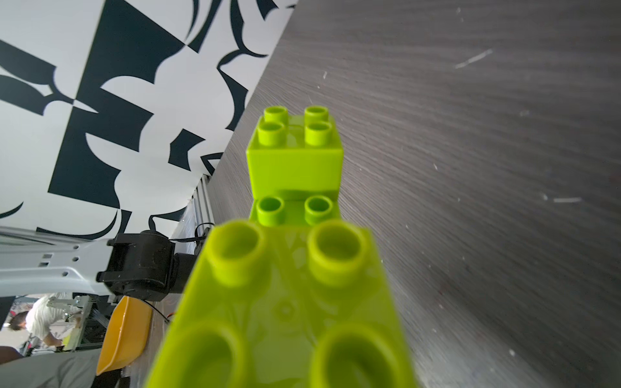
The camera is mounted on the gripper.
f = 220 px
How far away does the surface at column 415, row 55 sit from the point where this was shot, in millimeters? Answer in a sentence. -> The surface at column 415, row 55 lies at roughly 219 mm from the camera.
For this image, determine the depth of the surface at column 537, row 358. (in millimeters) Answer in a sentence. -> The depth of the surface at column 537, row 358 is 112 mm.
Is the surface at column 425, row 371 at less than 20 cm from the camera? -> Yes
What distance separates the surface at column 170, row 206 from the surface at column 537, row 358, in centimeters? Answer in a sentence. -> The straight-line distance between the surface at column 170, row 206 and the surface at column 537, row 358 is 75 cm.
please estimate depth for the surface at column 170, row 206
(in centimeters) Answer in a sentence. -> Seen from the camera, the surface at column 170, row 206 lies at a depth of 66 cm.
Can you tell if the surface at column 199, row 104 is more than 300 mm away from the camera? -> Yes
